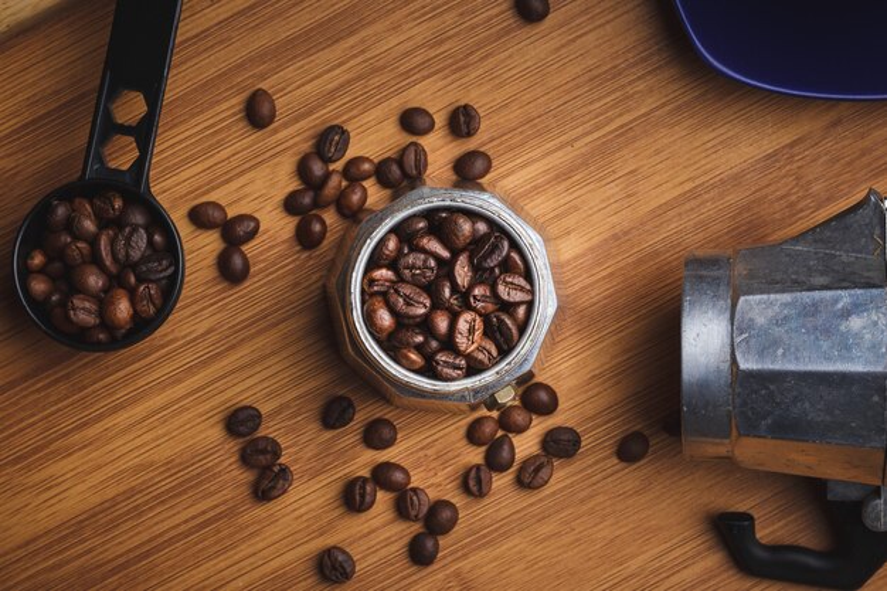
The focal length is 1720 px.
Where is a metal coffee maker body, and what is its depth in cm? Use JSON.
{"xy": [380, 360], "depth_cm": 48.3}
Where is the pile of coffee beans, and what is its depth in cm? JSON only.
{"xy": [101, 267], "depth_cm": 50.4}
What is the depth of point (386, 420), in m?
0.524
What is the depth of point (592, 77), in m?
0.527
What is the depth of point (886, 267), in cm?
47.2
